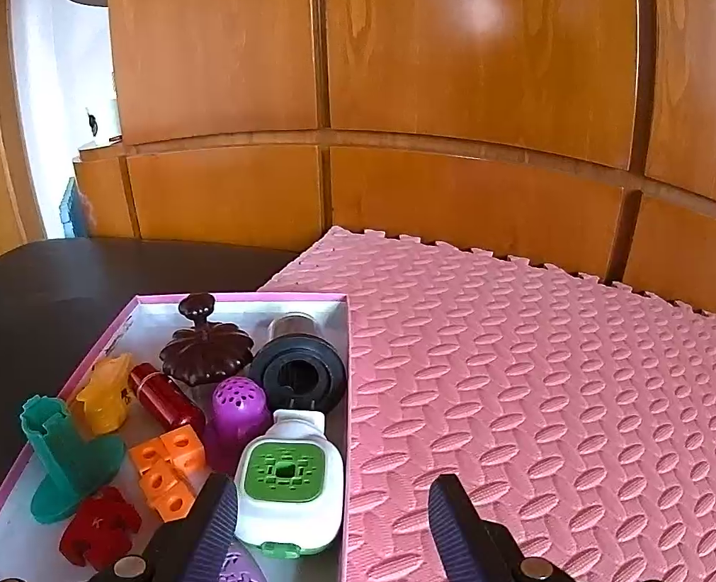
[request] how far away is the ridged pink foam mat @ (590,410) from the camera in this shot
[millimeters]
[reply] 276 mm
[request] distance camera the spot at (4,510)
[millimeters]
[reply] 155 mm
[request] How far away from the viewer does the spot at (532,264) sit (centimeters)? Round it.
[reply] 51 cm
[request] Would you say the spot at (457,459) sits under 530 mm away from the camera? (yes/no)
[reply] Yes
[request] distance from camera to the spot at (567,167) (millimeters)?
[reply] 443 mm
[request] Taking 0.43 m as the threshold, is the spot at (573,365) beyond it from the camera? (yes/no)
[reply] No
